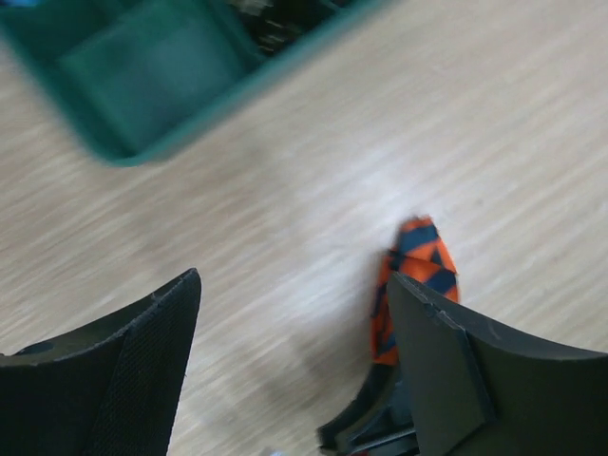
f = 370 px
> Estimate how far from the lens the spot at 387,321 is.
The depth is 0.313 m.
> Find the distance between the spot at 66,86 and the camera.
Approximately 0.258 m.
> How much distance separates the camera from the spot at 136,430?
The camera is 0.087 m from the spot at 136,430.
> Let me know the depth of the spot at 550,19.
Estimated at 0.348 m.
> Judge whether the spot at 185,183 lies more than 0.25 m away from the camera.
Yes.
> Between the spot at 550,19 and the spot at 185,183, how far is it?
That's roughly 0.369 m.
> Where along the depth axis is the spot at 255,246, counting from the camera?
That's 0.321 m.
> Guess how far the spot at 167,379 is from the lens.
0.107 m, roughly.
